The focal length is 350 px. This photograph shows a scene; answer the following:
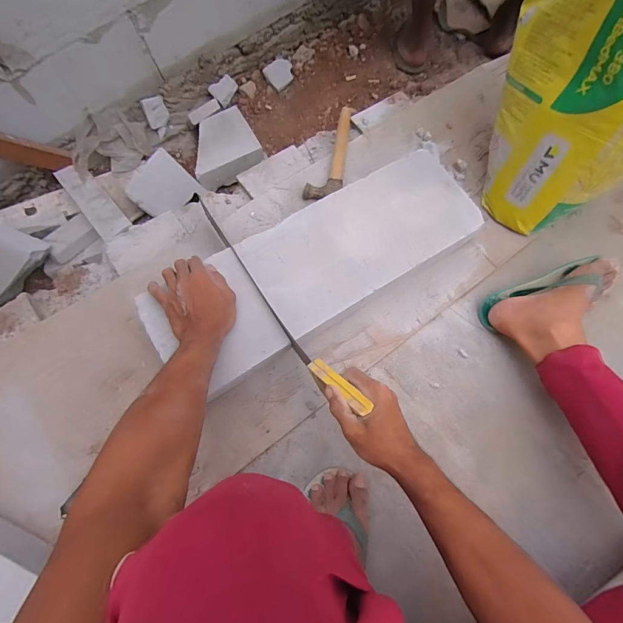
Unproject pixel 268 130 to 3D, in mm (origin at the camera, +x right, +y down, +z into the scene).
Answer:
(-121, -511, 994)

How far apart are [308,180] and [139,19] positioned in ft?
1.826

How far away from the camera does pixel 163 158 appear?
83.6 centimetres

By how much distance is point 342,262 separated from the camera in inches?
22.80

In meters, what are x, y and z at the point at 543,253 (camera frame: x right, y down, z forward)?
(0.449, -0.112, 0.689)

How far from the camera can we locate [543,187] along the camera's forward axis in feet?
1.993

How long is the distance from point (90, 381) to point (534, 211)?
32.36 inches

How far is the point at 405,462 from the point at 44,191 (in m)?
1.102

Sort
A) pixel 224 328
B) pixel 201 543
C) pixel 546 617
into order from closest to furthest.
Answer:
pixel 201 543 → pixel 546 617 → pixel 224 328

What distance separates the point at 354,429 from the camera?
423 millimetres

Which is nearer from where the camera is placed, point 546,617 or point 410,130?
point 546,617

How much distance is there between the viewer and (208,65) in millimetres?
950

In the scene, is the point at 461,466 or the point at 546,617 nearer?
the point at 546,617

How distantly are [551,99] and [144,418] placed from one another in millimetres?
716

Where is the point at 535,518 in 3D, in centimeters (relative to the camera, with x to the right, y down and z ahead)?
(35.0, 32.3, 55.9)

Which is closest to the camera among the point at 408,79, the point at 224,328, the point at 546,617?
the point at 546,617

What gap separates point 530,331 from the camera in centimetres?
56.5

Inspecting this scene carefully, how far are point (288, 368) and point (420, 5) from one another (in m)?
0.939

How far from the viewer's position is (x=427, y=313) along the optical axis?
637 mm

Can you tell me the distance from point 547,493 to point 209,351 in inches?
22.65

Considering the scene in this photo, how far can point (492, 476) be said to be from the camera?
576mm

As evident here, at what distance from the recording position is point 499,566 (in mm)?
329

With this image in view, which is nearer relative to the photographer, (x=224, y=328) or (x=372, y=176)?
(x=224, y=328)
